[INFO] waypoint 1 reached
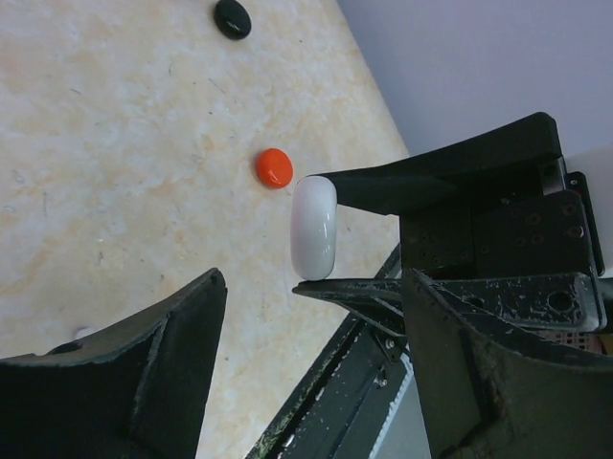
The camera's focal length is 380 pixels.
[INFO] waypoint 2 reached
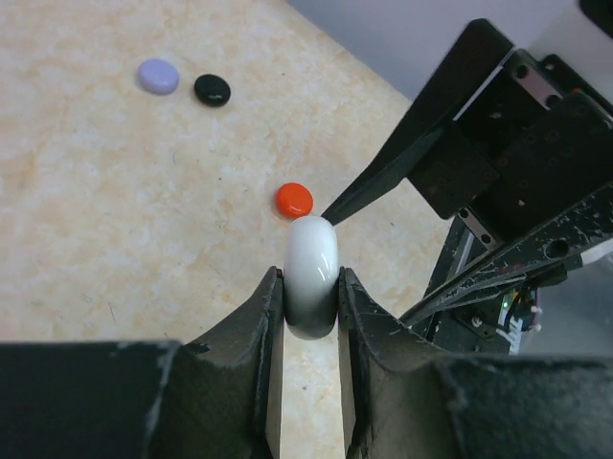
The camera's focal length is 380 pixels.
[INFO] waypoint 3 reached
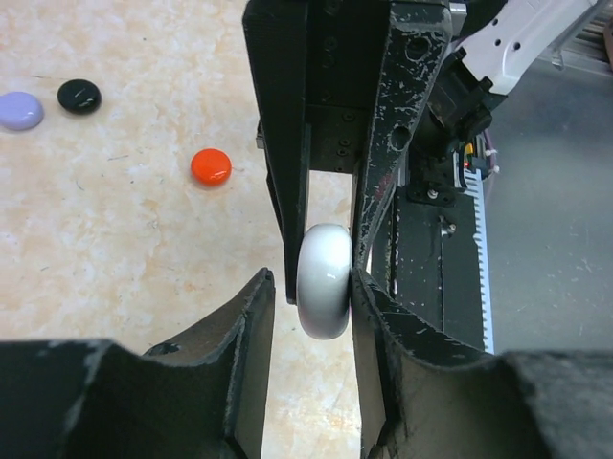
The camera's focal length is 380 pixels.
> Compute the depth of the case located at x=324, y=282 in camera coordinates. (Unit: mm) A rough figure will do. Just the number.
149
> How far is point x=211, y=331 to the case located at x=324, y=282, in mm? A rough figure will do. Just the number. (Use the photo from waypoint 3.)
69
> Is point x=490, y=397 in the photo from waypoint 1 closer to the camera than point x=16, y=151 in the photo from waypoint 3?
Yes
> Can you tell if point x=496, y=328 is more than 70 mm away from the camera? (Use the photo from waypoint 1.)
Yes
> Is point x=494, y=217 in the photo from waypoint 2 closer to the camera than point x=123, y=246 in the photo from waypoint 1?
Yes
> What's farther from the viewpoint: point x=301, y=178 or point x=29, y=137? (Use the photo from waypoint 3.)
point x=29, y=137
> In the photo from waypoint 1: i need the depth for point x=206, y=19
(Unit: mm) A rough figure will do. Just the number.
437
